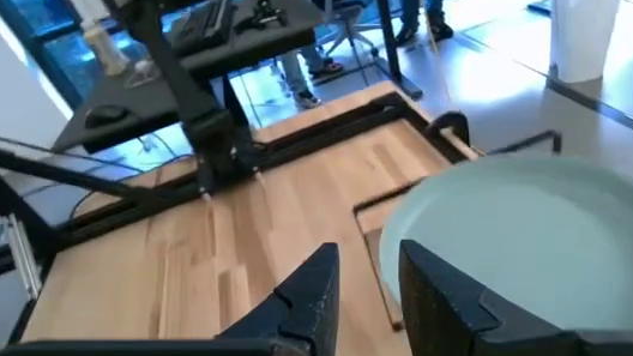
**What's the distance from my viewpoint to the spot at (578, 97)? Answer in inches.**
That's 82.9 inches.

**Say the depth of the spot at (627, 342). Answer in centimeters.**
It's about 3.4 centimeters away.

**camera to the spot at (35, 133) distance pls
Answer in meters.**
It's about 3.377 meters away.

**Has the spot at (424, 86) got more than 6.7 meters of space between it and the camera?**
no

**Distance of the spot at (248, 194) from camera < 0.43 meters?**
no

